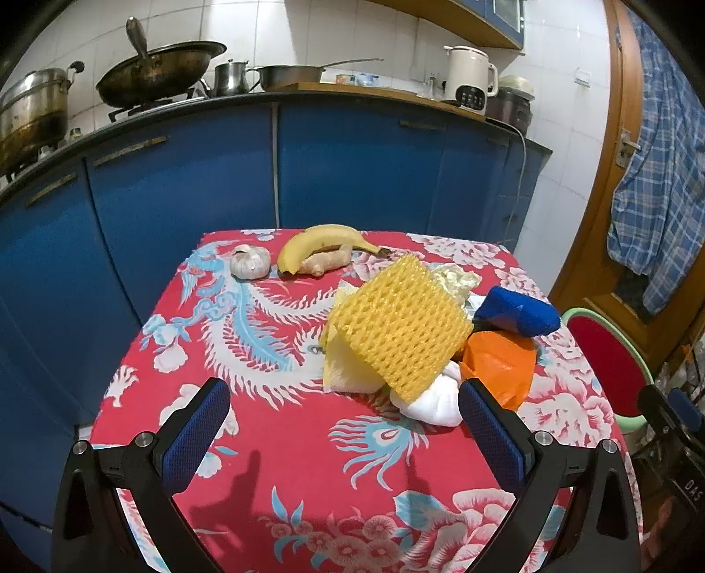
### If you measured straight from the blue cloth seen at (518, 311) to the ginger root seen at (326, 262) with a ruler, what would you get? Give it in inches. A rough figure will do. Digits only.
9

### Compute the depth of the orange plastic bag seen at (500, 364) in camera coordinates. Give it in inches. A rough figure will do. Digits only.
7

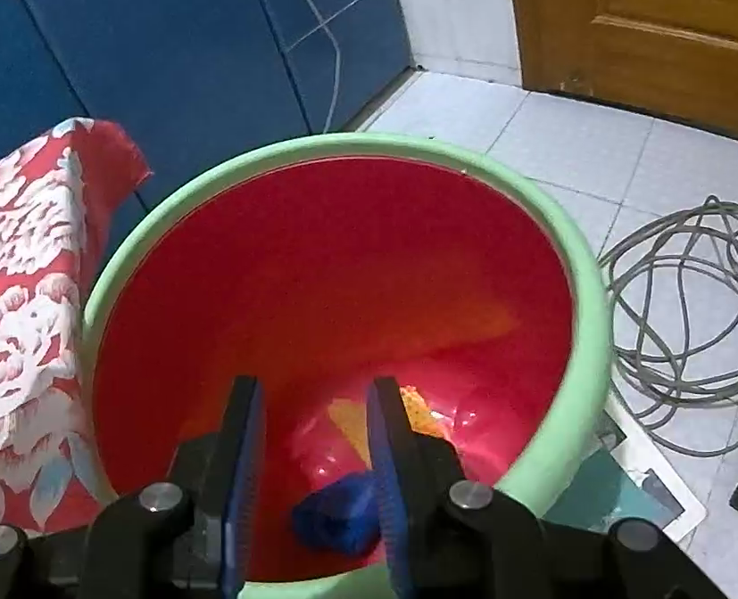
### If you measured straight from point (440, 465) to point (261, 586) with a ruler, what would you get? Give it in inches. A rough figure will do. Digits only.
4

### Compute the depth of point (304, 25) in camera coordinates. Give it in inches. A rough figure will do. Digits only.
38

